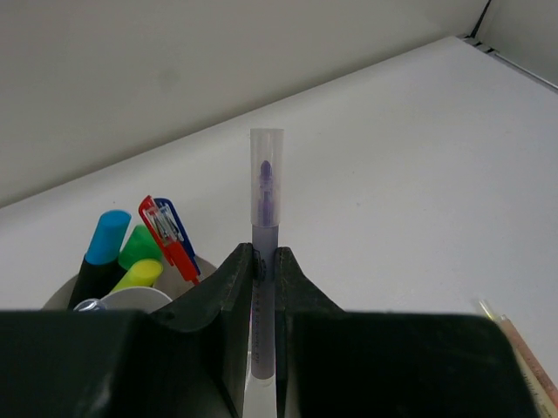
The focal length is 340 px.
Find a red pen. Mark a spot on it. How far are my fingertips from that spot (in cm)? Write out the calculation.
Where the fingertips would meet: at (262, 253), depth ≈ 14.9 cm
Red pen: at (155, 221), depth ≈ 23.3 cm
Forward = object depth - fingertip depth = 23.3 - 14.9 = 8.4 cm
Right of the fingertips ≈ -7.6 cm
Down from the fingertips ≈ -1.2 cm
Distance = √(forward² + right² + down²) = √(8.4² + (-7.6)² + (-1.2)²) = 11.4 cm
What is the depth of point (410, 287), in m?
0.36
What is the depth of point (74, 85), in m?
0.34
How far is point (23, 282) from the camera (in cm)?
33.1
